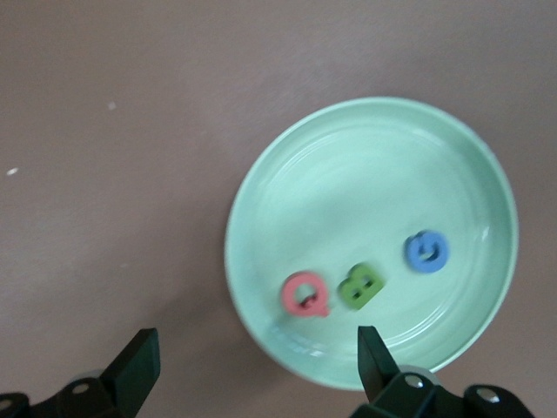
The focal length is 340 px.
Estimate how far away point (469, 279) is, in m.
0.247
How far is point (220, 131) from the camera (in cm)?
23.4
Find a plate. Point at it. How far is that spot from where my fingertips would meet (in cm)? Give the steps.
Where the fingertips would meet: at (258, 333), depth ≈ 16.4 cm
Plate: at (348, 175), depth ≈ 23.9 cm
Ahead = object depth − fingertip depth = 23.9 − 16.4 = 7.5 cm
Right of the fingertips ≈ 5.9 cm
Down from the fingertips ≈ -8.5 cm
Distance = √(ahead² + right² + down²) = √(7.5² + 5.9² + (-8.5)²) = 12.8 cm
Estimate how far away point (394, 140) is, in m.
0.236
